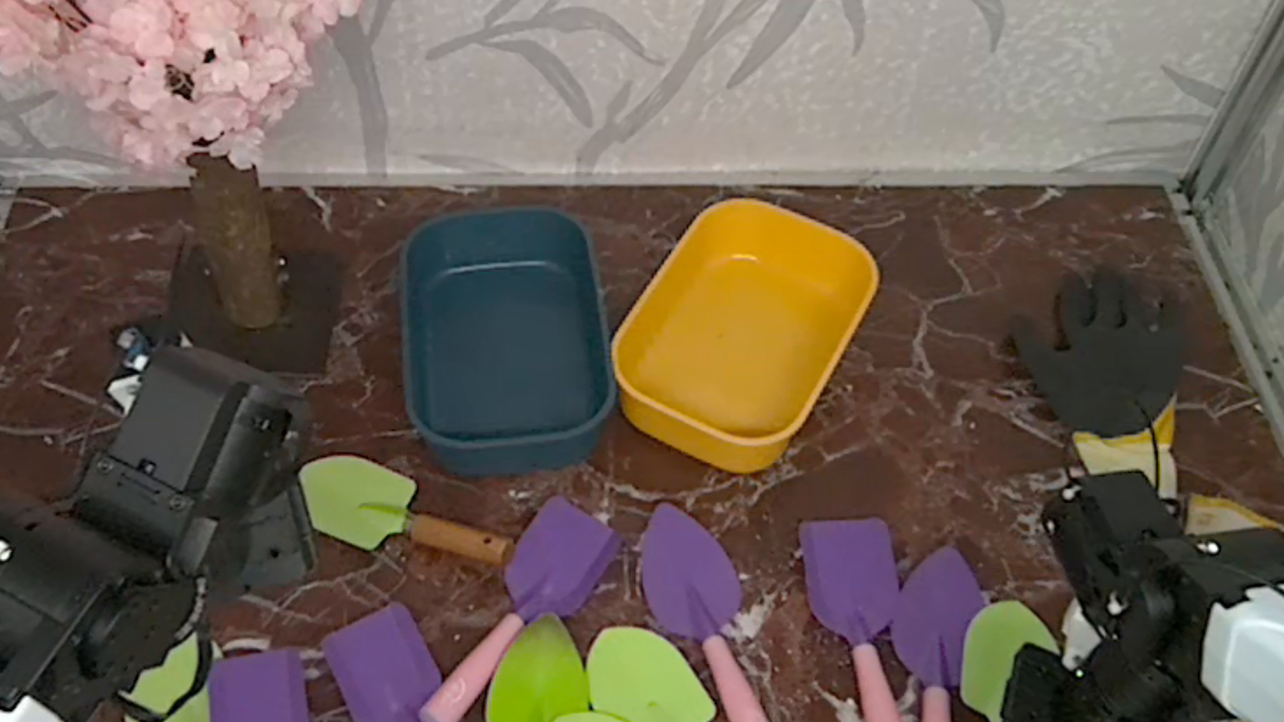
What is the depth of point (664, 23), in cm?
114.4
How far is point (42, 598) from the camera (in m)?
0.464
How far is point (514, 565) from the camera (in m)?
0.965
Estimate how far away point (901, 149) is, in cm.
126.2
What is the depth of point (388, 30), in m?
1.147
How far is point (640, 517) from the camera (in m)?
0.997
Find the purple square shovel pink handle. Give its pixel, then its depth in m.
(559, 568), 0.971 m
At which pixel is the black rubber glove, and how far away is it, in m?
(1125, 344), 1.094 m
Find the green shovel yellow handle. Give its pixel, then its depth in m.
(536, 682), 0.907 m
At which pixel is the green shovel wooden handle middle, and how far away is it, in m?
(634, 673), 0.912 m
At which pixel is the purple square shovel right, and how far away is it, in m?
(848, 568), 0.956 m
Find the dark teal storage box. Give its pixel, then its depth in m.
(510, 340), 1.098 m
